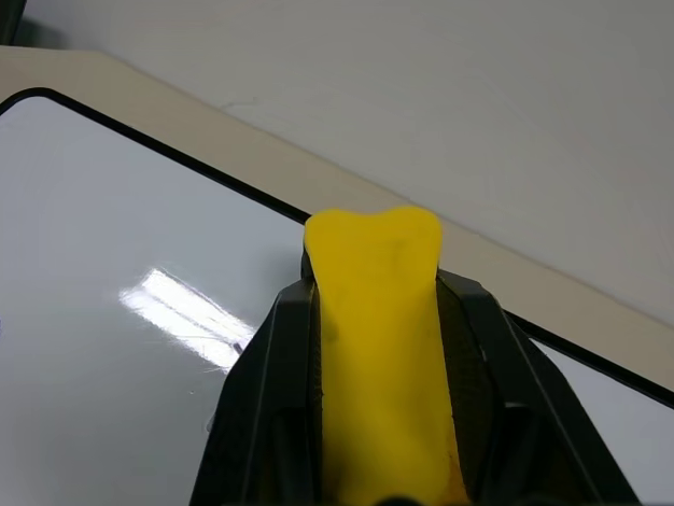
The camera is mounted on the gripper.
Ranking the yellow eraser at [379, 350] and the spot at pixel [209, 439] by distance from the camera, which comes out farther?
the yellow eraser at [379, 350]
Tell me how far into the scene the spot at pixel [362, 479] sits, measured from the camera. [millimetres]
approximately 78 millimetres
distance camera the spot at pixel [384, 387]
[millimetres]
approximately 85 millimetres
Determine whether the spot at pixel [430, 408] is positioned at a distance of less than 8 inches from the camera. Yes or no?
yes
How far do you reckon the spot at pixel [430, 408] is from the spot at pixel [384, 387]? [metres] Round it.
approximately 0.01 metres
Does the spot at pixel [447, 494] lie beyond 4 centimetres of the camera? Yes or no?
yes
